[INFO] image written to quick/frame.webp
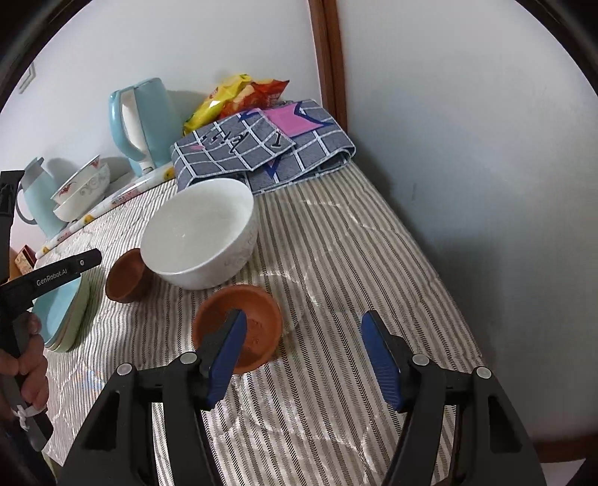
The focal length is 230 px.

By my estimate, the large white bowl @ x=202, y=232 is 237 mm from the camera.
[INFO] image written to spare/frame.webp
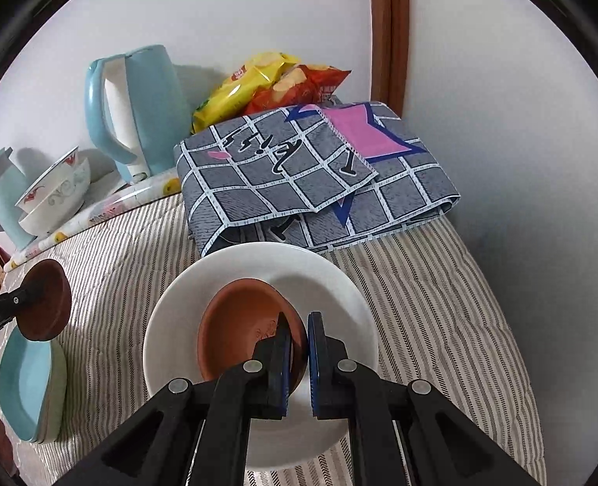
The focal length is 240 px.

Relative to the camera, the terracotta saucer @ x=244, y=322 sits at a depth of 120 mm.
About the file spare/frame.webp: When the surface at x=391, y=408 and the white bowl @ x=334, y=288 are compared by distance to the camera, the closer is the surface at x=391, y=408.
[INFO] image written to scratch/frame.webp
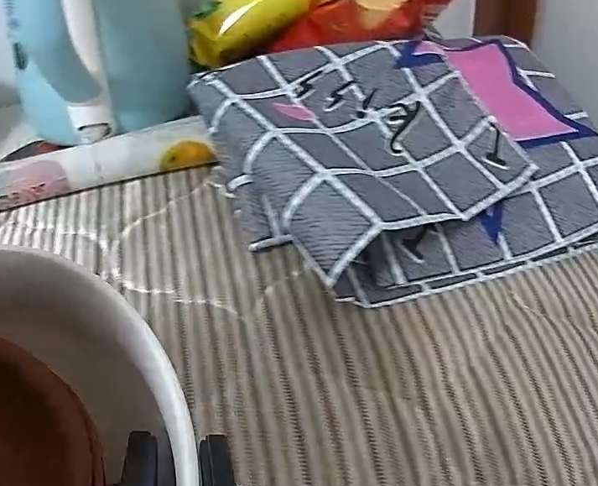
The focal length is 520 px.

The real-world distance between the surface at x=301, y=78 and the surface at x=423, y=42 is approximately 94 mm.
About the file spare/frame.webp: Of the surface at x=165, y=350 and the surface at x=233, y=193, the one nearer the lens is the surface at x=165, y=350.
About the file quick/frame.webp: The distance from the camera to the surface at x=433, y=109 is 241 mm.
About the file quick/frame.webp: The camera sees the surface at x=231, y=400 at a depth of 148 mm.
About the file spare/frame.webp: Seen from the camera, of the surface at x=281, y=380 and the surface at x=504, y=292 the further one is the surface at x=504, y=292.
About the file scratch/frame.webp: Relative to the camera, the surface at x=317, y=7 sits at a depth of 390 mm.
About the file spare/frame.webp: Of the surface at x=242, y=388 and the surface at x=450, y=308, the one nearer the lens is the surface at x=242, y=388.
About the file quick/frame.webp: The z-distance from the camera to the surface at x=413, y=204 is 394 mm.
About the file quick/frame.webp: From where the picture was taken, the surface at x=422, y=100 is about 252 mm away.
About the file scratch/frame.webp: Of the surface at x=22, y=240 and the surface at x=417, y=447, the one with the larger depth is the surface at x=22, y=240.
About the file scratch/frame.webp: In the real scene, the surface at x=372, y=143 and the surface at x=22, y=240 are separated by 238 mm, point to point.
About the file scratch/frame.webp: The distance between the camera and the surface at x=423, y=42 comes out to 339 mm.
